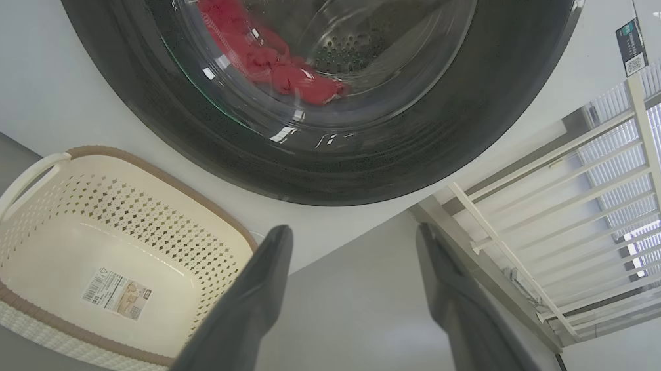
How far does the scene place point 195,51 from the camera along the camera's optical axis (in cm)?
37.6

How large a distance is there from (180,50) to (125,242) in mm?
326

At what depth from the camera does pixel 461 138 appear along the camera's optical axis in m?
0.366

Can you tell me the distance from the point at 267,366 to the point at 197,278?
8.20 inches

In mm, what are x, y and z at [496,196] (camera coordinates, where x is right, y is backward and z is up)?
(928, -1711, -64)

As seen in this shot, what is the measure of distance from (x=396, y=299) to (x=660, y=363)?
2733mm

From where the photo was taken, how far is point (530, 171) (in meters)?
1.593

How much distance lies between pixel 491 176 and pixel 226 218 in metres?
1.576

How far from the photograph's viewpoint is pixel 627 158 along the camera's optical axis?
4.765ft

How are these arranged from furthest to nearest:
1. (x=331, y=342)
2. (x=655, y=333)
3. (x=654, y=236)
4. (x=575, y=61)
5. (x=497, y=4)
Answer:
(x=655, y=333), (x=654, y=236), (x=331, y=342), (x=575, y=61), (x=497, y=4)

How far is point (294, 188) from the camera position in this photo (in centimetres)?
42.8

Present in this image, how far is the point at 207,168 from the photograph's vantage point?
1.378 feet

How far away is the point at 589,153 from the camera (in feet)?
4.860

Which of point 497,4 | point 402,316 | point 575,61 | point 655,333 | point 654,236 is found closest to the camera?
point 497,4

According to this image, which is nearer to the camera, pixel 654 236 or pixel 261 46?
pixel 261 46

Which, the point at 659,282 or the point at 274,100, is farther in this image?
the point at 659,282

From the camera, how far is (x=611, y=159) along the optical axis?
1451 millimetres

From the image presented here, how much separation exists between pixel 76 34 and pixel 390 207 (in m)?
0.445

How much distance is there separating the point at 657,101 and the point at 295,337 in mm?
1792

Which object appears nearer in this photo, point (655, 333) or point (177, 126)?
point (177, 126)

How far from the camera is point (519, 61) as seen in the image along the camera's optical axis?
31.1 cm

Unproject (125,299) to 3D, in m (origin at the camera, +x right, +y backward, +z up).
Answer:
(-0.301, -0.472, -0.169)

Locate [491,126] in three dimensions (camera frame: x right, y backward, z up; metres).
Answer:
(0.180, -0.347, 0.066)
